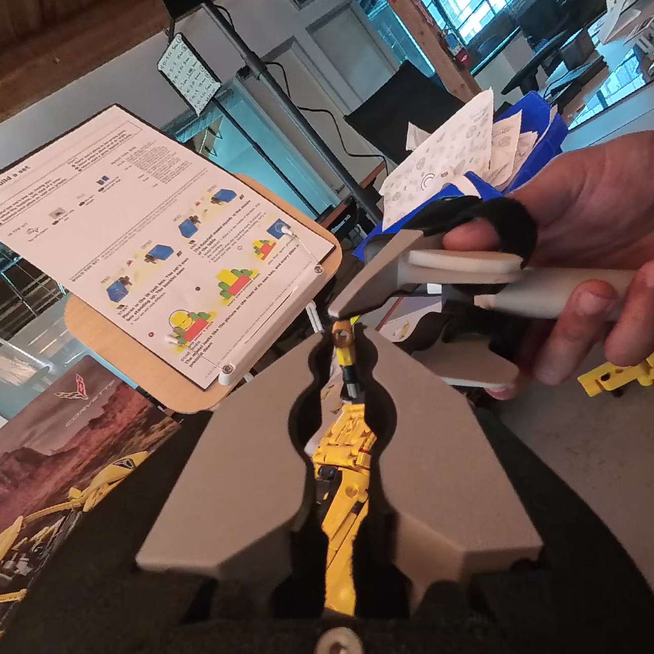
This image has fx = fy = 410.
[request] Point (196, 101) — depth?
A. 578.0 cm B. 390.1 cm C. 263.2 cm D. 856.4 cm
[reply] C
[request] How far does point (353, 263) lie from the point of view of this shot?
A. 825.5 cm B. 452.8 cm C. 1505.0 cm D. 2743.6 cm
[reply] B
[request] Pick the nearer of point (526, 390) and point (41, 530).
A. point (526, 390) B. point (41, 530)
[reply] A
[request] Give me the range from the camera to point (57, 482).
A. 44.3 cm B. 119.1 cm C. 72.7 cm
[reply] A
[request] Which is further off, point (253, 282) or point (652, 438)?
A. point (652, 438) B. point (253, 282)
[reply] B
[request] How far off is point (253, 282) from point (41, 530)?
A. 102.7 cm B. 52.1 cm C. 37.1 cm D. 73.2 cm
[reply] C
[request] Give the 3D distance separating point (353, 263) and point (196, 101).
A. 148.3 cm B. 227.0 cm
[reply] B
